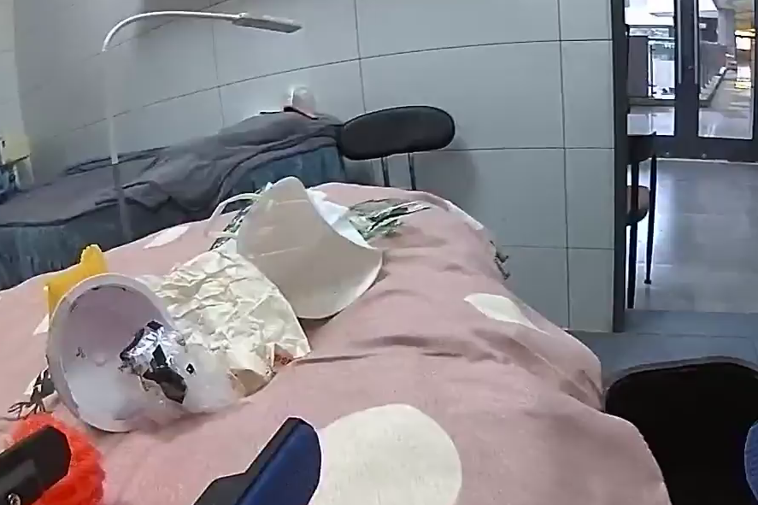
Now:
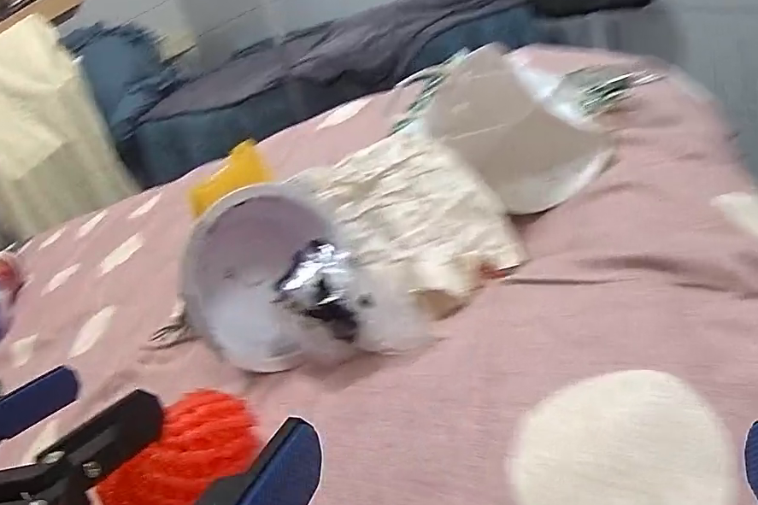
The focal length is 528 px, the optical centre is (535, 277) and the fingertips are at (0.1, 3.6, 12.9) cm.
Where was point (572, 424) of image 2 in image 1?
[341, 442]
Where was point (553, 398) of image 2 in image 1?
[328, 428]
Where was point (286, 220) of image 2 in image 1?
[128, 309]
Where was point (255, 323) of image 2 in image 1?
[102, 393]
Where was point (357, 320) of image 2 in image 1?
[185, 384]
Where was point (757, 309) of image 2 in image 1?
[489, 367]
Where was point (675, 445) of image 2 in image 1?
[417, 452]
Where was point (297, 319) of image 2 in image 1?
[138, 381]
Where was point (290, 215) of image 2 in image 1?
[132, 304]
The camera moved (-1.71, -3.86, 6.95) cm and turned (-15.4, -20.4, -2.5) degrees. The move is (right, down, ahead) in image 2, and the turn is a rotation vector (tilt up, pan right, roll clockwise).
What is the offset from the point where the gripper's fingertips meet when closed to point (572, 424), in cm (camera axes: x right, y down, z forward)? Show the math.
In image 1: (341, 442)
Lens distortion: too large to triangulate
Depth: about 16.4 cm
Right of the camera = (x - centre x) * depth / focal length = (572 - 535) * 16.4 / 528 = 1.1 cm
Down from the camera = (y - centre y) * depth / focal length = (424 - 277) * 16.4 / 528 = 4.6 cm
Offset = (right, down, depth) - fingertips = (1.1, 4.6, 16.4) - (0.1, 3.6, 12.9) = (1.0, 1.0, 3.5) cm
Between the fingers? no
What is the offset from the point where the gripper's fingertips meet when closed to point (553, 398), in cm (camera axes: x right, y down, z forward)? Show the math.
In image 1: (328, 428)
Lens distortion: too large to triangulate
Depth: about 17.6 cm
Right of the camera = (x - centre x) * depth / focal length = (553 - 535) * 17.6 / 528 = 0.6 cm
Down from the camera = (y - centre y) * depth / focal length = (398 - 277) * 17.6 / 528 = 4.0 cm
Offset = (right, down, depth) - fingertips = (0.6, 4.0, 17.6) - (0.1, 3.6, 12.9) = (0.5, 0.4, 4.7) cm
Between the fingers? no
